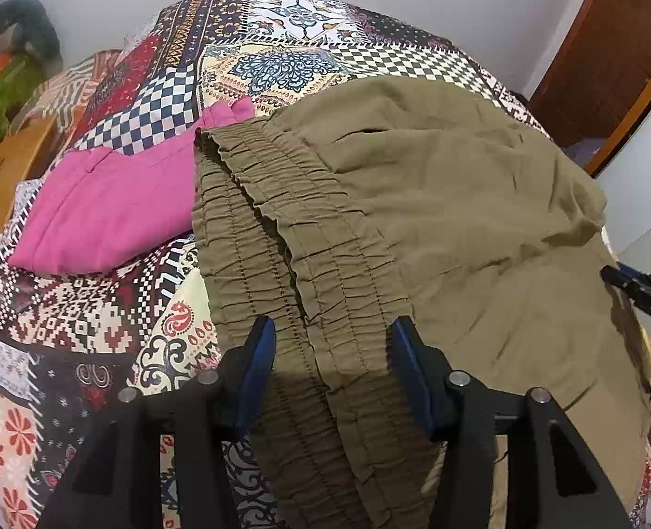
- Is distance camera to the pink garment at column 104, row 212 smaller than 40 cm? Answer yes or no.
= Yes.
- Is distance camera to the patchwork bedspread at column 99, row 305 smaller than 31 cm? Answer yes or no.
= Yes.
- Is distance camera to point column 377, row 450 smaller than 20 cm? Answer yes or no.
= Yes.
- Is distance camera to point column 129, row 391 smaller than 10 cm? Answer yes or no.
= Yes.
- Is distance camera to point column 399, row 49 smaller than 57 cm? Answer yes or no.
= Yes.
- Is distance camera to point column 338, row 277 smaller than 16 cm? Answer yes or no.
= Yes.
